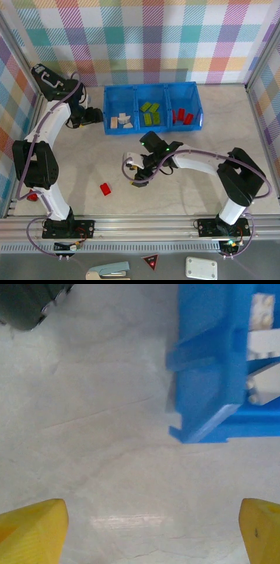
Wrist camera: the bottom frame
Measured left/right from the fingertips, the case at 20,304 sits 75 mm to the left.
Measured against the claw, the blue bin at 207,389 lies right.
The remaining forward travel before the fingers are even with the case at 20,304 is 79 mm.
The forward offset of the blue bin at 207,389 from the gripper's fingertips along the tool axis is 67 mm.
